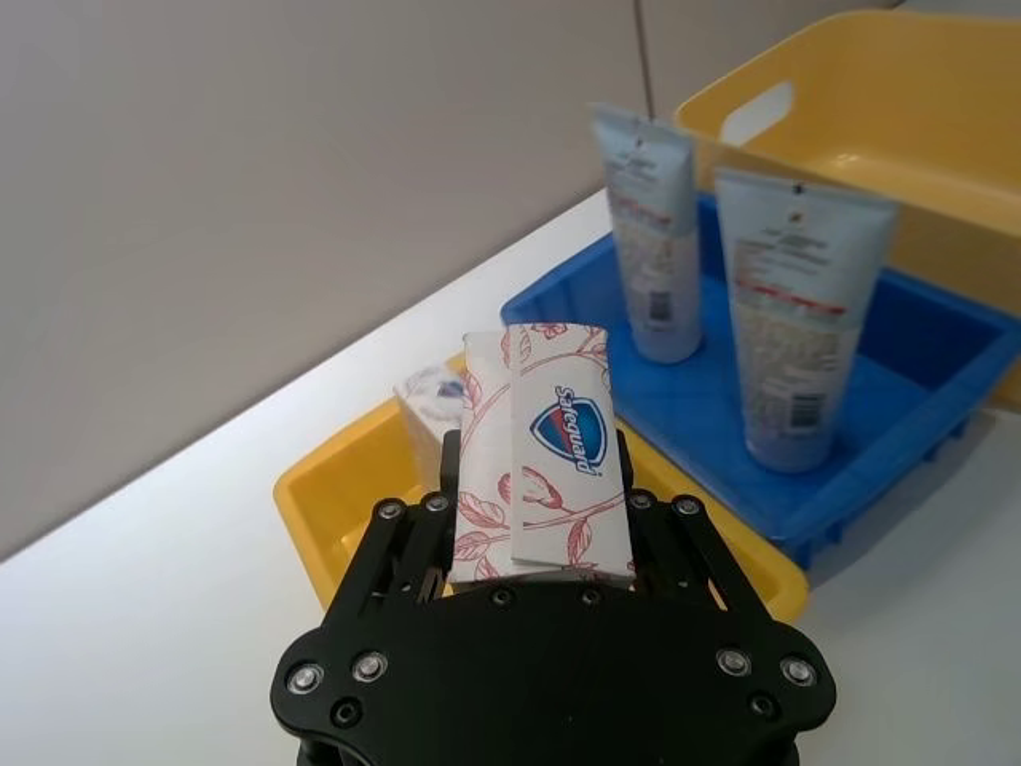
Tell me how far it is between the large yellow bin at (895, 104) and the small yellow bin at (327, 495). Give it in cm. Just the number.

50.0

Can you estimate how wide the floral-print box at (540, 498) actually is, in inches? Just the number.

1.4

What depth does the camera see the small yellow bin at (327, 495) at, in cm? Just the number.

37.4

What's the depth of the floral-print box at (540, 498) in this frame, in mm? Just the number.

132

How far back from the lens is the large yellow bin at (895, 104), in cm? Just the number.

47.3

